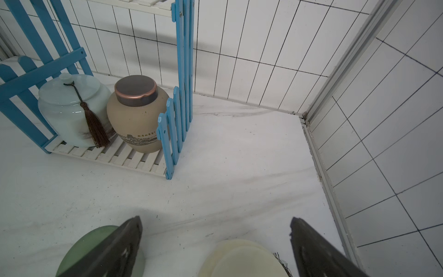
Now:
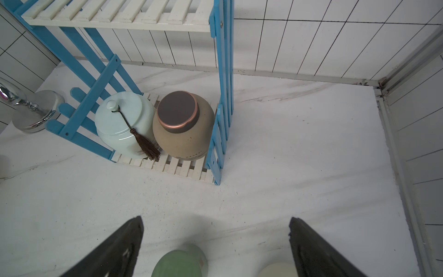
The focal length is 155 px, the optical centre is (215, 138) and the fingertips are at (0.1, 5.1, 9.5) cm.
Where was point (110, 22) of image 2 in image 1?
out of view
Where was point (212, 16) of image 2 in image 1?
[173, 4]
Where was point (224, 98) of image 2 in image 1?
[181, 87]
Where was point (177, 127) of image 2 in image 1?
[133, 98]
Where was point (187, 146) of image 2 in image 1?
[141, 120]
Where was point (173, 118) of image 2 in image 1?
[131, 91]
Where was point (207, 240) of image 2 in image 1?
[149, 235]
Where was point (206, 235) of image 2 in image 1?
[148, 230]
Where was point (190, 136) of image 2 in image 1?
[145, 111]
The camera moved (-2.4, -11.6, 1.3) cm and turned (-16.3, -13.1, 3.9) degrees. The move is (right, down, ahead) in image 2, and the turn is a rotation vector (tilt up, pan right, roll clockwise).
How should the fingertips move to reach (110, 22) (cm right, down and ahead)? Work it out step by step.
Match in image 1: out of view, so can't triangulate
Depth by eye: about 19.6 cm
Right of the camera: about -13.3 cm
Down from the camera: about -13.7 cm
Offset = (right, down, depth) - fingertips = (-13.3, -13.7, 19.6) - (0.1, 5.1, 9.5) = (-13.4, -18.8, 10.1) cm
Between the fingers? no
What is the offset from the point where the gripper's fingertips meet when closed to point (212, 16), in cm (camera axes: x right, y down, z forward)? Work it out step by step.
Match in image 1: (173, 4)
Lens distortion: small, but non-square pixels can throw off triangulation
Depth by eye: about 16.3 cm
Right of the camera: about -0.3 cm
Down from the camera: about -12.0 cm
Offset = (right, down, depth) - fingertips = (-0.3, -12.0, 16.3) - (0.1, 5.1, 9.5) = (-0.4, -17.1, 6.8) cm
Between the fingers? no
